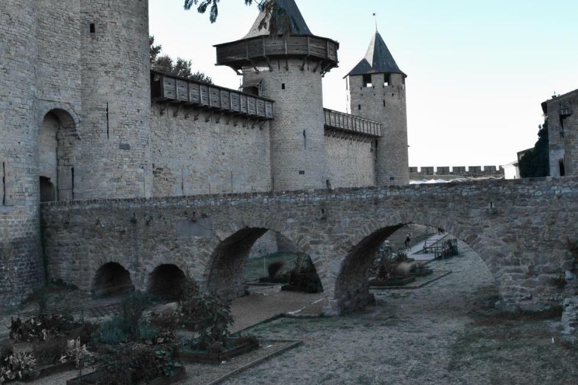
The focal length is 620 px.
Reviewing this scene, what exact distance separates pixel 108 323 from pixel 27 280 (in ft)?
21.1

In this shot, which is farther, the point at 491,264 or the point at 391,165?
the point at 391,165

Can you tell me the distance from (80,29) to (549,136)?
1759 cm

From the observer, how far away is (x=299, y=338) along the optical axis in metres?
12.4

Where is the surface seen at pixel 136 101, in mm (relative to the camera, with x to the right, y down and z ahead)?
(-5269, -3128, 21459)

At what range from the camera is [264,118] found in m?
29.7

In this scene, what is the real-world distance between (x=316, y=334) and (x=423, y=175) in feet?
126

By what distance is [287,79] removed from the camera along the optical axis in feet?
97.6

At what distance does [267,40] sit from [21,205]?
15.1 m

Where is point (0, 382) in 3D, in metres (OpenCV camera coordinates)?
(-4.62, 3.04, 10.14)

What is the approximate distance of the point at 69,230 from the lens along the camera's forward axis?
18677 mm

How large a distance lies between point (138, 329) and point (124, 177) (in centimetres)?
991

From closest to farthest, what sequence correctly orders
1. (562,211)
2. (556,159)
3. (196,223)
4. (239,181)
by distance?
(562,211) → (196,223) → (556,159) → (239,181)

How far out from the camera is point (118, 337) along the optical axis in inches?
474

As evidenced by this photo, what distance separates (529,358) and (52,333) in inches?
363

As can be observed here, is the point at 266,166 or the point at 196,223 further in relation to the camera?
the point at 266,166

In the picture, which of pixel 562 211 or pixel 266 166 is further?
pixel 266 166

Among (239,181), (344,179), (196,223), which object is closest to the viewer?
(196,223)

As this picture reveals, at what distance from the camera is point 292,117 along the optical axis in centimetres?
3014

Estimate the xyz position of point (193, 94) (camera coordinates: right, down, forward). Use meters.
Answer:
(-3.81, -3.95, 24.89)

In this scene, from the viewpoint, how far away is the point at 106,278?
63.2ft

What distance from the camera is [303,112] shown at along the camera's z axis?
30183mm

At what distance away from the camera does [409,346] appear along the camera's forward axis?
36.7 feet
